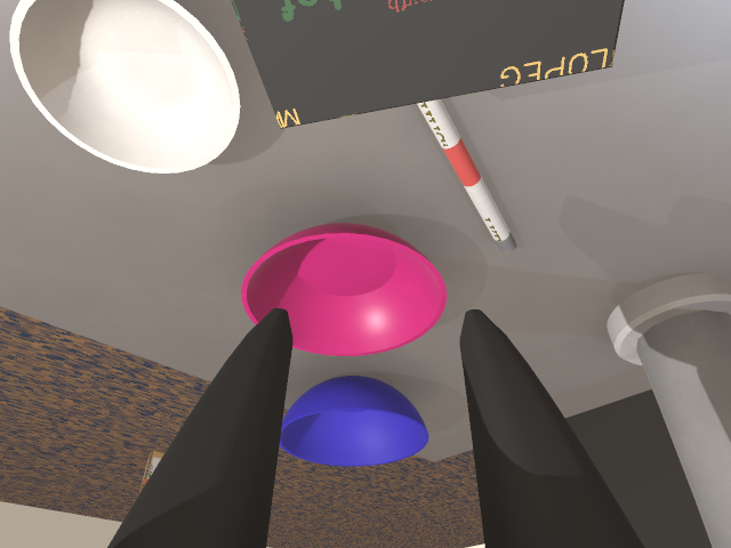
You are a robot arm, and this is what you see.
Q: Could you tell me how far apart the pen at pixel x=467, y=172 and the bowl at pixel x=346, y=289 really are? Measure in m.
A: ~0.118 m
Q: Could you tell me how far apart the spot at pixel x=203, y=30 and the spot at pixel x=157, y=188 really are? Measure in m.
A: ~0.109 m
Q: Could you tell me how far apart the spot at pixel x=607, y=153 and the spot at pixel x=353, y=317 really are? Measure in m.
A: ~0.178 m
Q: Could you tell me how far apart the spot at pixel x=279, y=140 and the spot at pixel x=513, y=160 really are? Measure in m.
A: ~0.117 m
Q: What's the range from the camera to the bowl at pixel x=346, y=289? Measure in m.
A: ~0.323 m
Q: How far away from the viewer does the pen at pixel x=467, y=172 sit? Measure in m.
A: ~0.243 m
